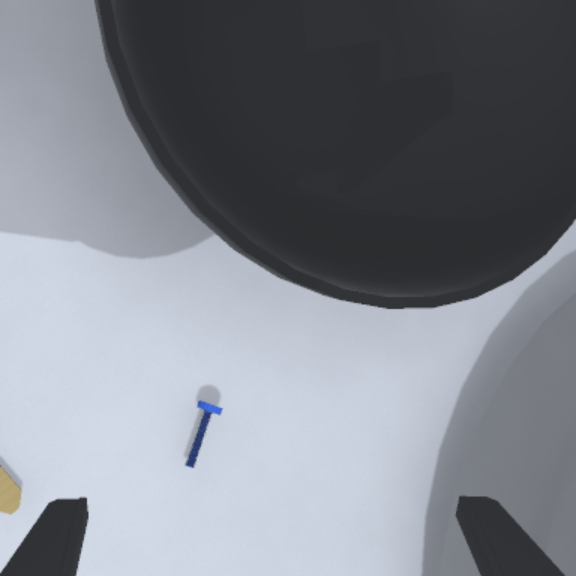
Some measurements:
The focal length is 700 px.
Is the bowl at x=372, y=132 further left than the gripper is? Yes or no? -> No
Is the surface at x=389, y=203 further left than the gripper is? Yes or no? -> No
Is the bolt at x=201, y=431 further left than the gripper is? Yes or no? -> Yes
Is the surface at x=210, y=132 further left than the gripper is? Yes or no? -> Yes
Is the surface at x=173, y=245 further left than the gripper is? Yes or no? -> Yes
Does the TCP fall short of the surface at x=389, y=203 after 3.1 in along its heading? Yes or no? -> Yes
